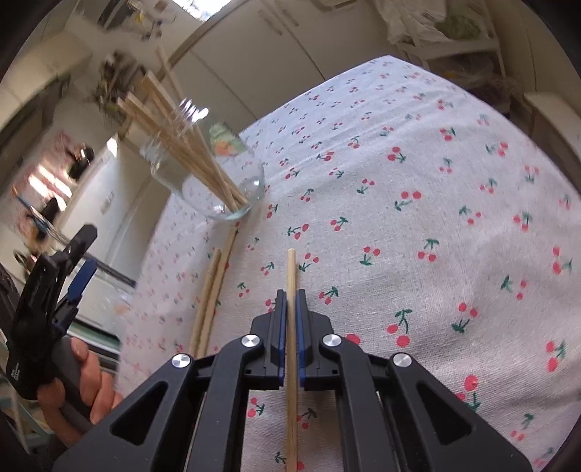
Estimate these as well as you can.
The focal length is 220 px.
Input: I'd like the distance from the camera to the table at <417, 182>. [inches] Return JSON.
Output: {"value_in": 4.8}
Input: Give me the range from the camera to point <319, 151>. [inches] Return JSON.
Output: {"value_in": 7.8}
Input: Between the jar at <207, 174> and point <271, 109>, which is at greater depth? Return JSON.
Output: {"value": "point <271, 109>"}
Input: Quick one: point <383, 325> or point <193, 282>, which is farther out from the camera? Return JSON.
Output: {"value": "point <193, 282>"}
Input: Depth estimate for point <274, 88>, please. [inches] Return JSON.
Output: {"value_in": 31.0}
Input: Less than 2 in between the lens and point <457, 223>? Return JSON.
Output: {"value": false}
